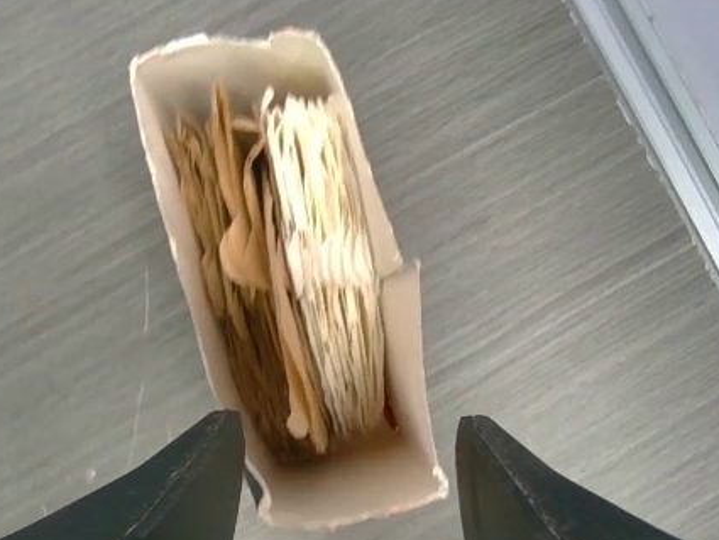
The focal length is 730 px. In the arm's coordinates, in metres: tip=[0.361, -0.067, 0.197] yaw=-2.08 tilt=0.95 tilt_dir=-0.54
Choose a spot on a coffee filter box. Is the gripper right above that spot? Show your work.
Coffee filter box: pixel (376, 478)
Spot straight below the gripper: (339, 420)
Offset right in the image ≈ 0.010 m
Offset up in the image ≈ -0.016 m
Image right, in the arm's axes = (cos(yaw), sin(yaw)) = (cos(-2.08), sin(-2.08)) = (-0.487, -0.873)
Image up, in the arm's axes = (-sin(yaw), cos(yaw)) = (0.873, -0.487)
Move = offset right × image right + offset up × image up = 0.010 × (-0.487, -0.873) + (-0.016) × (0.873, -0.487) = (-0.019, -0.001) m
Goal = tip + move = (0.361, -0.067) + (-0.019, -0.001) = (0.342, -0.068) m
Length of the move = √((-0.019)² + (-0.001)²) = 0.019 m
Lined up (within 0.02 m)? 0.019 < 0.02, so yes
